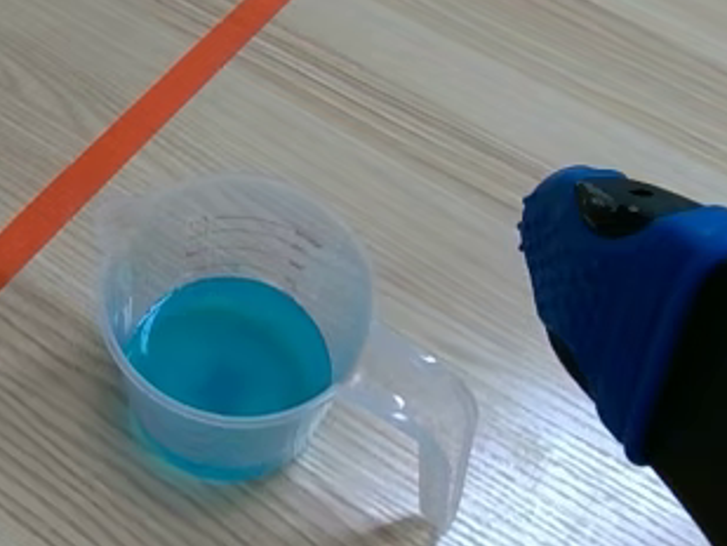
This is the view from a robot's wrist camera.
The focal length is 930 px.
Query: So how far is the blue-liquid cup at (236, 361) from the surface at (514, 511) in millimeters?
Result: 121 millimeters
Query: Looking from the camera, how much further away is the surface at (495, 189) than the blue-liquid cup at (236, 361) in millimeters?
Result: 89 millimeters
Query: How far apart are the surface at (290, 182) and the surface at (172, 467) in real space, point to point in millimeters?
Result: 146 millimeters
Query: Does the surface at (476, 285) or the surface at (172, 467) sit farther from the camera?
Result: The surface at (476, 285)
Query: Determine the additional camera distance of the surface at (504, 88) over the surface at (704, 224). Use millimeters.
Result: 400 millimeters
